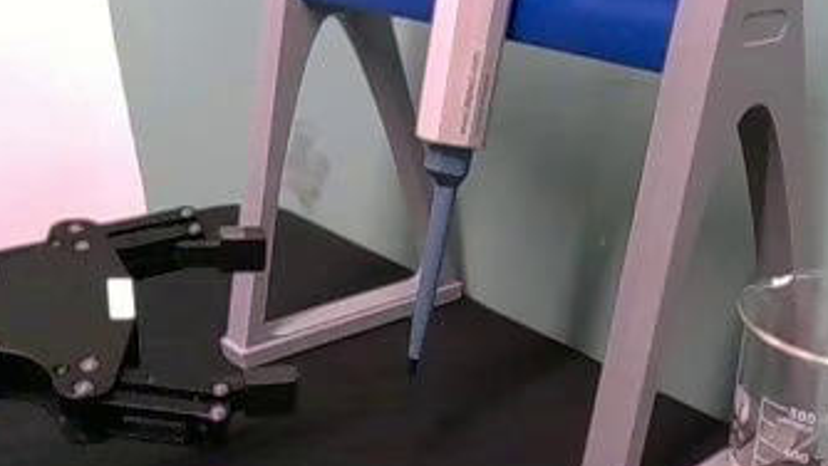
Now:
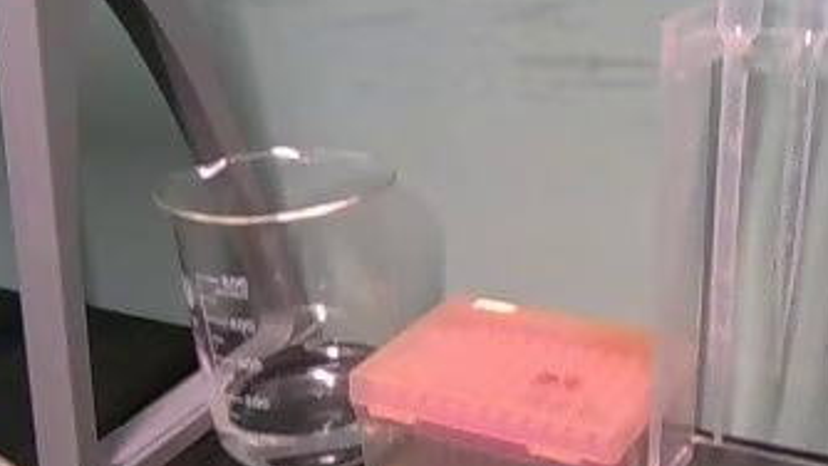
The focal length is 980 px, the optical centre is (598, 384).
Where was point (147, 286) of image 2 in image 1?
hidden
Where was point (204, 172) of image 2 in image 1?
[771, 284]
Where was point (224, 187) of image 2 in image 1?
[786, 302]
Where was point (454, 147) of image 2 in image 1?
out of view
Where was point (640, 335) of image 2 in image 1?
out of view
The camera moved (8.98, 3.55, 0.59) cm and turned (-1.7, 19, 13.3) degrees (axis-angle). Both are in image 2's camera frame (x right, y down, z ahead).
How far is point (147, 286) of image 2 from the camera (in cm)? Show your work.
In image 1: hidden, so can't triangulate
Estimated depth ≈ 54.2 cm
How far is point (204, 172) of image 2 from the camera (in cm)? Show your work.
In image 1: (771, 284)
Lens distortion: small
With the camera's turn undone = (771, 284) rotated by (1.7, -19, -13.3) degrees = (415, 255)
Shift in x = 415 − 204 = 211 px
Pixels from centre = 415 − 598 = -183 px
Depth = (focal length × move right − pixels from centre × move ahead) ÷ shift = (980 × 8.98 − (-183) × 0.59) ÷ 211 = (8800.4 − (-107.97)) ÷ 211 = 8908.37 ÷ 211 = 42.2 cm
